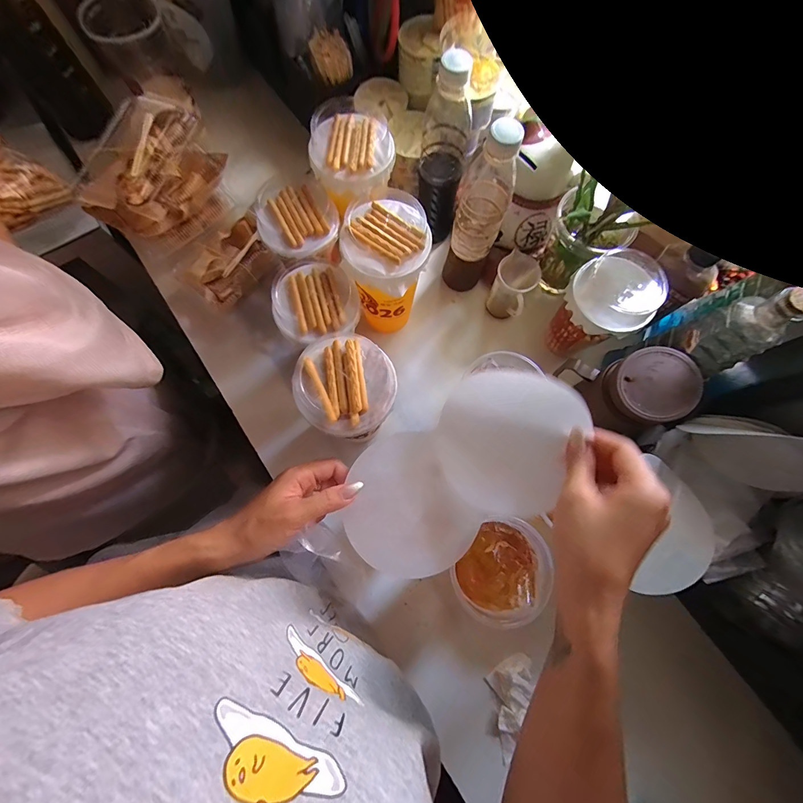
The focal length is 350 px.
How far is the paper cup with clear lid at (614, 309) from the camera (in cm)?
43.4
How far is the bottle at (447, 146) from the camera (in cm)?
43.6
